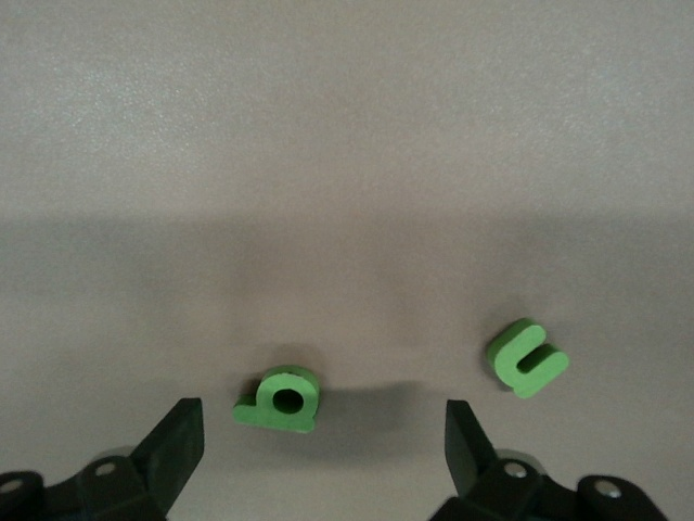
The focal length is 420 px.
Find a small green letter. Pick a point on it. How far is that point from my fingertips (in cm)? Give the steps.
Where the fingertips would meet: at (324, 424), depth: about 16.4 cm
Small green letter: at (526, 363), depth: about 15.9 cm
Forward = object depth - fingertip depth = 15.9 - 16.4 = -0.5 cm
Right of the fingertips: about 7.7 cm
Down from the fingertips: about -2.5 cm
Distance = sqrt(forward^2 + right^2 + down^2) = sqrt((-0.5)^2 + 7.7^2 + (-2.5)^2) = 8.1 cm
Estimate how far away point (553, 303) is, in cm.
15.8
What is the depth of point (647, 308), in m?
0.158
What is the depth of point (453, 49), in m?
0.140
